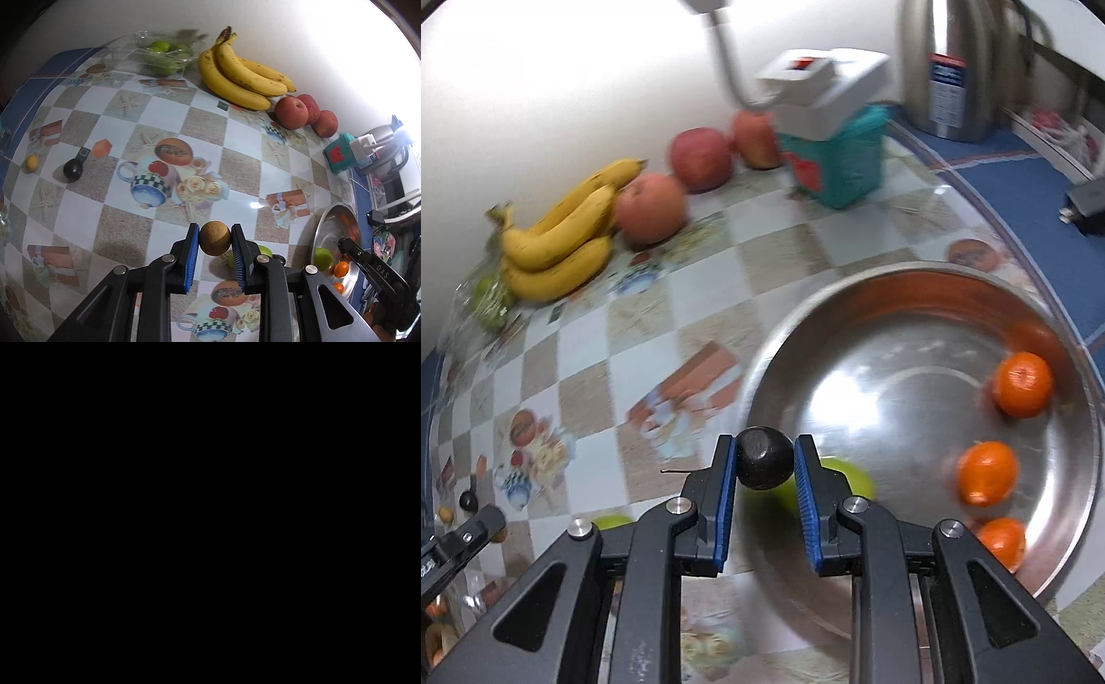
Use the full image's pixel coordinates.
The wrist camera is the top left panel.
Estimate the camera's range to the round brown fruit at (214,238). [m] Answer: It's about 0.108m away.
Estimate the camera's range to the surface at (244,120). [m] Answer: It's about 0.267m away.
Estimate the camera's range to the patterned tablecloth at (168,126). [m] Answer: It's about 0.218m away.
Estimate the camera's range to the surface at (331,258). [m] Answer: It's about 0.198m away.
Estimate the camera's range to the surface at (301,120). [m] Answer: It's about 0.273m away.
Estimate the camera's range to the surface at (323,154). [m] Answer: It's about 0.335m away.
